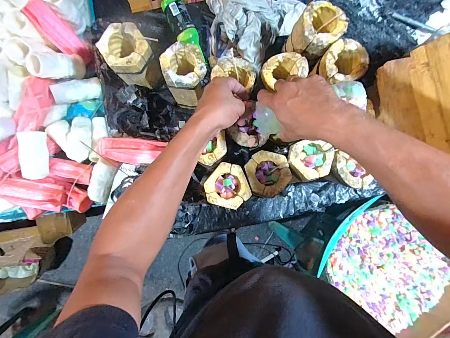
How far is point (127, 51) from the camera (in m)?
0.46
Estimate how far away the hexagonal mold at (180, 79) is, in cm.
52.1
